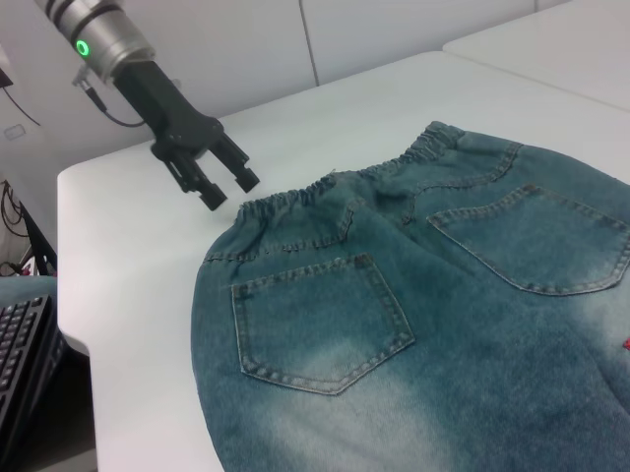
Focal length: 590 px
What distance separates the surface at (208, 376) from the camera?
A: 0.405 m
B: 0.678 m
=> A: 0.405 m
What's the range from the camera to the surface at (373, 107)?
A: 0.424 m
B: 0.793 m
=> B: 0.793 m
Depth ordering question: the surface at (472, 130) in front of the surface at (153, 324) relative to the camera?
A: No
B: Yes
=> A: No
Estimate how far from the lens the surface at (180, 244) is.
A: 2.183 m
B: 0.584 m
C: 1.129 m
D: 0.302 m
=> B: 0.584 m
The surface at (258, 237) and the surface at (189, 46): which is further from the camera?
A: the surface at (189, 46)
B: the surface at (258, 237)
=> A: the surface at (189, 46)
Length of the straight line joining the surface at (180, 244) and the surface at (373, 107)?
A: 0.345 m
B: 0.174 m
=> A: 0.345 m
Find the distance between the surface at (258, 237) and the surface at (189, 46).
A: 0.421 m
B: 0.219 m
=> A: 0.421 m
